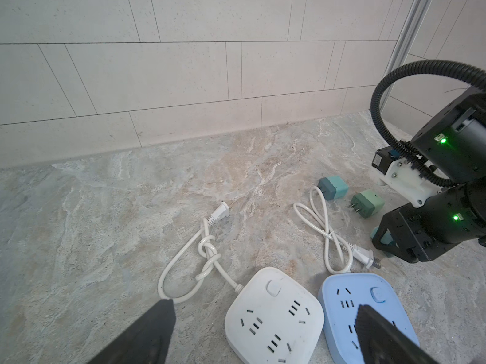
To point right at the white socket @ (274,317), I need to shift thirteen millimetres to the right and one hundred thirty-seven millimetres down.
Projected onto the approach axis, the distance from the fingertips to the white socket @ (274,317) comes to eighty-eight millimetres.
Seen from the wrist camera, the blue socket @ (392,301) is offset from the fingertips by one hundred sixty-two millimetres to the right.
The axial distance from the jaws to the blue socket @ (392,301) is one hundred eight millimetres.
